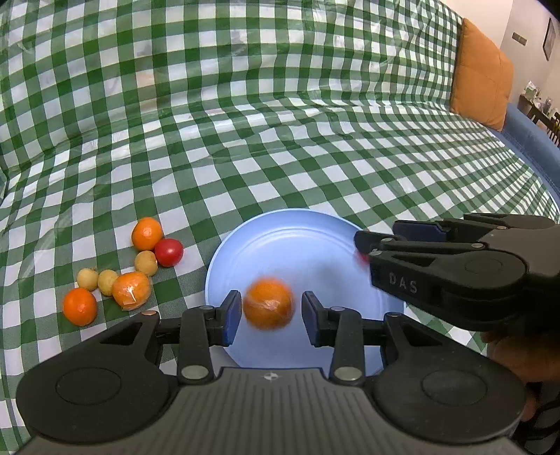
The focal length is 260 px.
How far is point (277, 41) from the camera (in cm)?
42.8
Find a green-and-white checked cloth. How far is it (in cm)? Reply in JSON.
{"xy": [201, 117], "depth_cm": 43.4}
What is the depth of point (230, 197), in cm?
33.0
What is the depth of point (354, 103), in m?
0.579
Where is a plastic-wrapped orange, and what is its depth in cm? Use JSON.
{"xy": [267, 300], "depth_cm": 14.1}
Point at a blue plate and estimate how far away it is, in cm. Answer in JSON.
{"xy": [302, 247], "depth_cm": 29.3}
